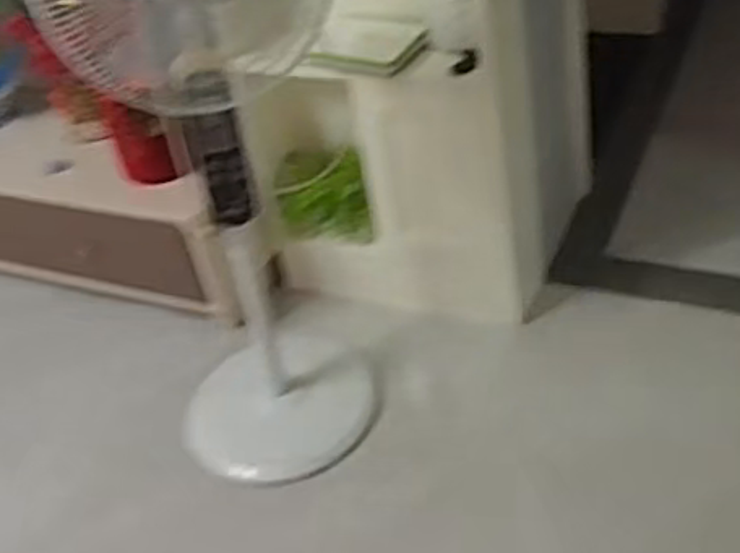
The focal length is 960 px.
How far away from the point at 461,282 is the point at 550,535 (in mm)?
594

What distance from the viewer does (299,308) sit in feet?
7.273

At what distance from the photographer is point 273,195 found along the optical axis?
2.228 meters

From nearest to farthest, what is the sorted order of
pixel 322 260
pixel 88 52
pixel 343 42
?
pixel 88 52
pixel 343 42
pixel 322 260

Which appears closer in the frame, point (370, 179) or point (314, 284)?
point (370, 179)

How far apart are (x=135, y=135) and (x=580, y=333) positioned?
100.0cm

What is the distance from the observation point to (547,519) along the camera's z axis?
66.79 inches

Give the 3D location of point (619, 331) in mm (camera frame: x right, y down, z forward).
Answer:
(512, 112, 1973)

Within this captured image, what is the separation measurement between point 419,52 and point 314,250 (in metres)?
0.589

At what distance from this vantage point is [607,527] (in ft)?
5.534

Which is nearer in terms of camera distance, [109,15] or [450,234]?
[109,15]

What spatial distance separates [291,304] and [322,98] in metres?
0.478

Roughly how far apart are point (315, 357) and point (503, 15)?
2.603ft

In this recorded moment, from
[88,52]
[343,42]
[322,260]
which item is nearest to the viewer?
[88,52]

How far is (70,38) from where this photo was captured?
1.334 m

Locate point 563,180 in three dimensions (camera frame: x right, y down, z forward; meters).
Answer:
(0.485, -0.240, 2.383)

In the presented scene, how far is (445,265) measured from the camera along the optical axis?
2.072 m

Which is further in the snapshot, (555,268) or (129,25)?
(555,268)

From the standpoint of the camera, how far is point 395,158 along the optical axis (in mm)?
1941

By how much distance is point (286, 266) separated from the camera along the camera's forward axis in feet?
7.404

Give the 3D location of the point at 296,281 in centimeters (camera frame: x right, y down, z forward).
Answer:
(-17.3, 1.0, 226.9)

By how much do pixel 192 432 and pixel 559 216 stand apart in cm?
100.7

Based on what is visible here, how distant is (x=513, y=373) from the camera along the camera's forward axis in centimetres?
204.9
